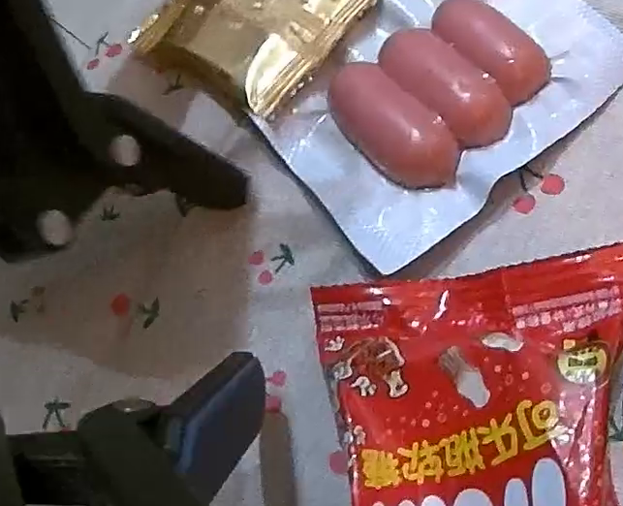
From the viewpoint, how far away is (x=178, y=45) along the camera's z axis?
21.8 cm

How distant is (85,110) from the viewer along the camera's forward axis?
14.3 cm

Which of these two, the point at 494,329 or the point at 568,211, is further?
the point at 568,211

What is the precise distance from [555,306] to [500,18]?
83mm

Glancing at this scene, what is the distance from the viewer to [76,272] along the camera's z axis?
0.680 feet

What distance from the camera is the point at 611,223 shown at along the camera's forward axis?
0.16 meters

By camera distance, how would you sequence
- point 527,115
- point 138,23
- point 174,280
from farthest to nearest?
point 138,23
point 174,280
point 527,115

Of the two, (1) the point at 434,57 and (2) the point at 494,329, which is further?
(1) the point at 434,57

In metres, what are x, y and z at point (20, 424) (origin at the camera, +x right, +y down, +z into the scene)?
(-0.085, 0.050, 0.194)

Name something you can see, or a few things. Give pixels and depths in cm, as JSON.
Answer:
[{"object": "red candy bag", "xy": [483, 418], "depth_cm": 12.9}, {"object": "sausages", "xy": [439, 89], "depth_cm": 17.4}, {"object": "gold packet", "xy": [250, 26], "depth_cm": 20.7}]

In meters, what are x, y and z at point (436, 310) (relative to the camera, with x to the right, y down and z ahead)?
(0.025, 0.012, 0.142)

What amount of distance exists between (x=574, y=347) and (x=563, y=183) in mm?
56

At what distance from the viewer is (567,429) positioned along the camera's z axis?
12.3 cm

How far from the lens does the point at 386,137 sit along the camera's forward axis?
176mm

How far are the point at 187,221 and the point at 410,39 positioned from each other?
7.9 centimetres

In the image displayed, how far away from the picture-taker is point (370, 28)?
0.20m

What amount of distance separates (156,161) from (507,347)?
0.290ft

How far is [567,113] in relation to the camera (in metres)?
0.17
